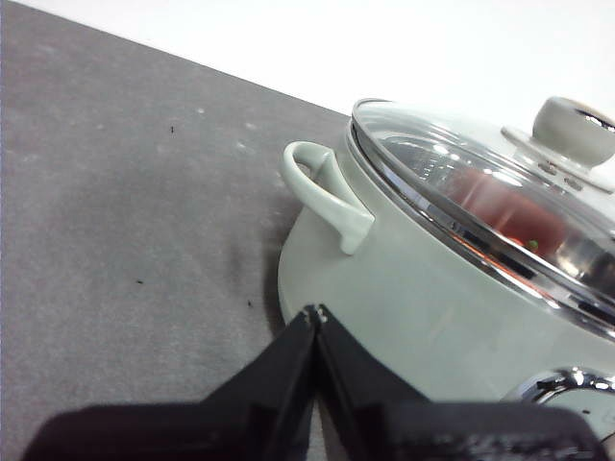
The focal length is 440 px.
What's the depth of pixel column 300, row 345 in this frame? Tell me briefly. 10.3 cm from the camera.
What's the depth of pixel column 377, row 62 in this frame? Tell me briefly. 76.0 cm from the camera.
What's the depth of pixel column 42, row 287 in this frame? Tell me briefly. 25.2 cm from the camera.
What's the depth of the steamer at column 423, row 289 in this frame? Tell me briefly. 19.3 cm from the camera.
What's the depth of pixel column 549, row 138 in this frame? Tell me briefly. 24.1 cm from the camera.
What's the depth of pixel column 360, row 351 in this frame? Tell me briefly. 10.0 cm from the camera.
Estimate depth: pixel column 406, row 90. Tell me briefly. Somewhere near 80.1 cm.
